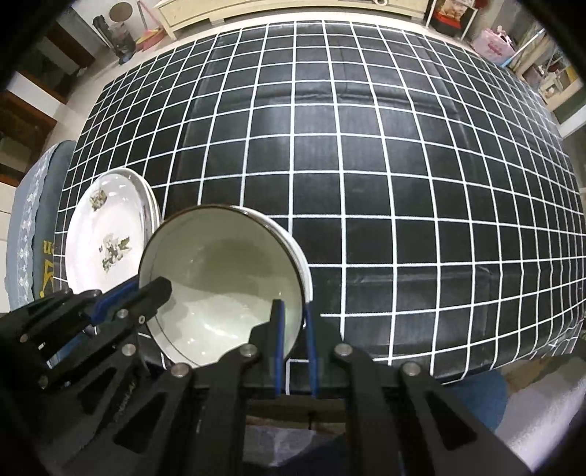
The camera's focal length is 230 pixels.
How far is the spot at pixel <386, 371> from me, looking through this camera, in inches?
2.7 in
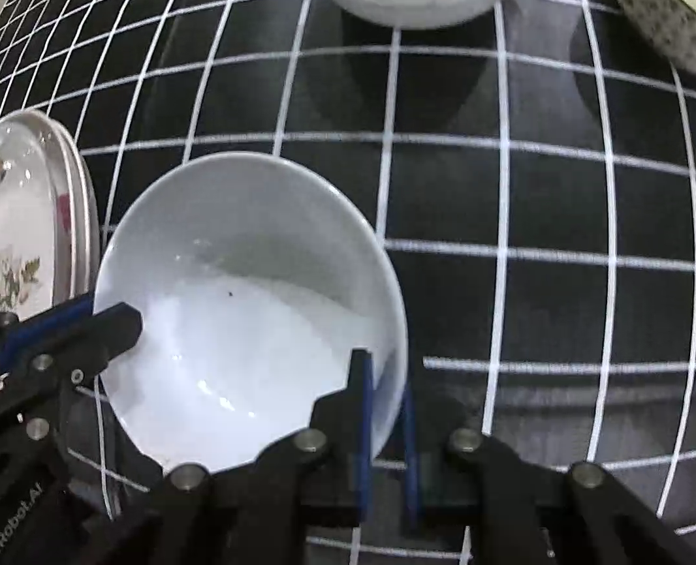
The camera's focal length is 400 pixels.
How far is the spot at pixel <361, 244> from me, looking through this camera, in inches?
4.9 in
